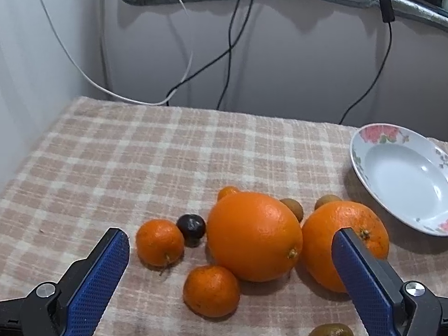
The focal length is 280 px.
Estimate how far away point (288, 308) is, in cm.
18.7
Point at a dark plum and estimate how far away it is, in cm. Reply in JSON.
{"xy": [191, 228], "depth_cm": 21.9}
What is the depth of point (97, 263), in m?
0.084
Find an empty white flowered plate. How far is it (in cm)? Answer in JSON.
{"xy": [412, 183], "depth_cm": 29.6}
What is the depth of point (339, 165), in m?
0.319
